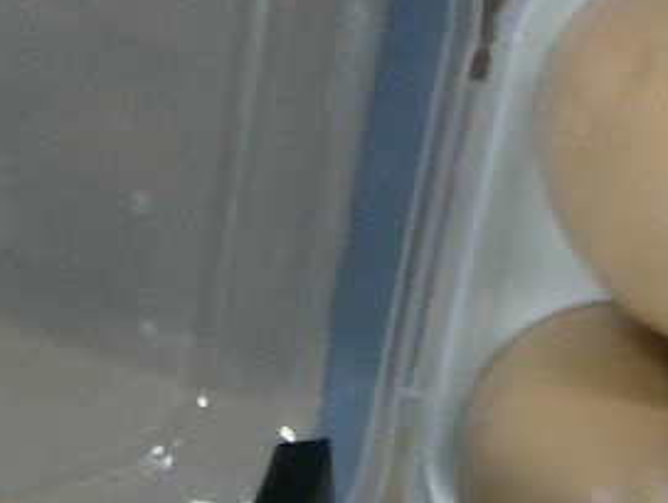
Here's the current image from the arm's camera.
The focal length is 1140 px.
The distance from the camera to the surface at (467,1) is 158 mm.
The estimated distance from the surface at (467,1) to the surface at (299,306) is 56 mm.
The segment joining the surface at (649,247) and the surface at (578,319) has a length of 27 mm.
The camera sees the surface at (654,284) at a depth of 120 mm.
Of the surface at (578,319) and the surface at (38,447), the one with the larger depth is the surface at (38,447).
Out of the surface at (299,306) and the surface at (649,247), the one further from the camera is the surface at (299,306).
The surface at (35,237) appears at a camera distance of 184 mm.
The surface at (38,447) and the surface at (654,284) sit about 116 mm from each other.
